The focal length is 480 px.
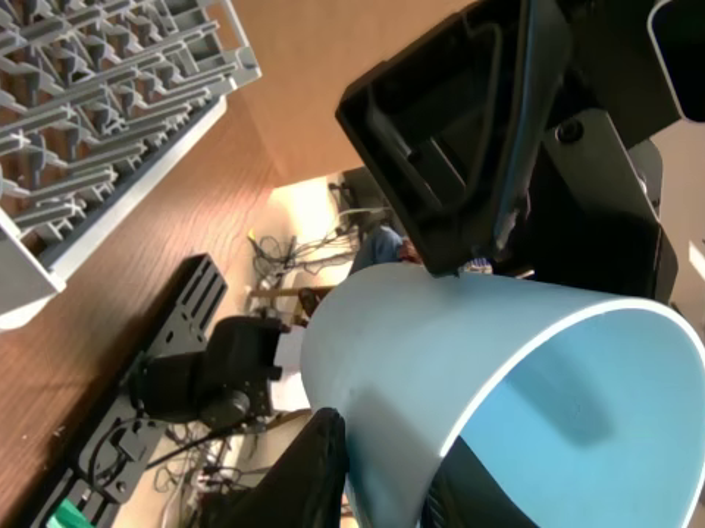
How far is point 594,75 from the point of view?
0.150 meters

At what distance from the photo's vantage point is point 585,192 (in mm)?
154

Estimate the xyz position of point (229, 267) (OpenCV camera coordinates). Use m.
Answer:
(-0.178, 0.005, 0.708)

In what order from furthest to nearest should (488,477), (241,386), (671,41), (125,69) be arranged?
1. (125,69)
2. (241,386)
3. (671,41)
4. (488,477)

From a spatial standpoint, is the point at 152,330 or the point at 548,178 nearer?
the point at 548,178

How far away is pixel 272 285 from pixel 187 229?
2.084 m

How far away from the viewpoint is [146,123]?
0.525 metres

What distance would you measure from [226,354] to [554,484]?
33.5 cm

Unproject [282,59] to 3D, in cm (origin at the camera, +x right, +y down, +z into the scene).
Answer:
(-11.7, -34.8, 81.5)

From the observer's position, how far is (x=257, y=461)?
2.184 m

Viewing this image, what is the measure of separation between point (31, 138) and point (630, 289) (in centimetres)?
46.5

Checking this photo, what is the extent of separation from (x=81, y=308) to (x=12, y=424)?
0.374 feet

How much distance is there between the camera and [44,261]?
1.307ft

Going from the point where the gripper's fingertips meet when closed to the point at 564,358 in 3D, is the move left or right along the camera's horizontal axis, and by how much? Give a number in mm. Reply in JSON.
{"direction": "right", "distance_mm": 51}

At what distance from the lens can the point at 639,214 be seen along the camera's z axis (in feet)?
0.509

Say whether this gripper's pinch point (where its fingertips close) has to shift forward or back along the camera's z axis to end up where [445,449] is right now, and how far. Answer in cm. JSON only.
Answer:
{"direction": "back", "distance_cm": 2.5}

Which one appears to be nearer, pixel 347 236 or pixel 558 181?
pixel 558 181

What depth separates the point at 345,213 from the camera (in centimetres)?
356.4

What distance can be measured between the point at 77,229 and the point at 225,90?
1.114ft

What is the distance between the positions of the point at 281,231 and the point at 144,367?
2486mm

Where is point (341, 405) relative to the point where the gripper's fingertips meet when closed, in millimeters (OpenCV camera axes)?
(-6, -5, 1)

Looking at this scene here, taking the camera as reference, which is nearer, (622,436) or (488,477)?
(488,477)

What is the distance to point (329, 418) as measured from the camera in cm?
8.7

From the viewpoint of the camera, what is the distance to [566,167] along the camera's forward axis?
0.150m

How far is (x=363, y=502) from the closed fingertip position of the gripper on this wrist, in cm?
1.5

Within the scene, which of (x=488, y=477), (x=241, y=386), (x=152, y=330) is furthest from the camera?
(x=152, y=330)

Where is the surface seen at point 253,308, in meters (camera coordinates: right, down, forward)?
(-0.501, 0.229, 2.465)
